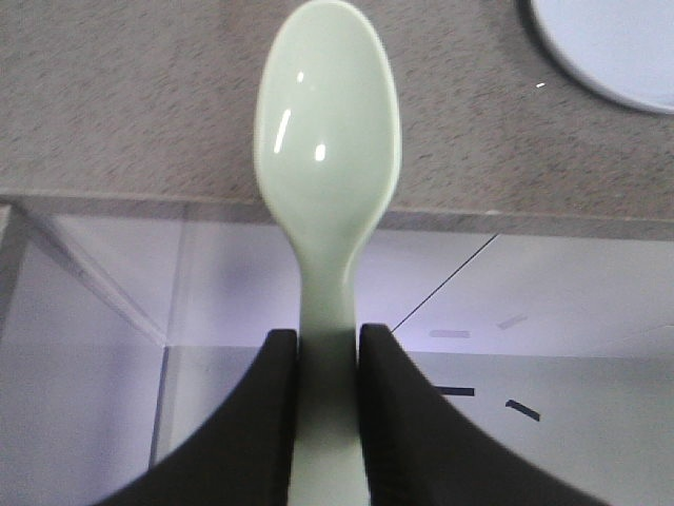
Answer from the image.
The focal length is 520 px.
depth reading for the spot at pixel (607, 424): 1.11 metres
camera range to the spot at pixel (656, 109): 0.42 metres
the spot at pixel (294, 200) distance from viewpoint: 0.13 metres
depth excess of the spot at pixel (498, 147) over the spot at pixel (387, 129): 0.27 metres
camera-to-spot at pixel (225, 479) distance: 0.06 metres
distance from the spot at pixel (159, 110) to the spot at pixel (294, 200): 0.30 metres
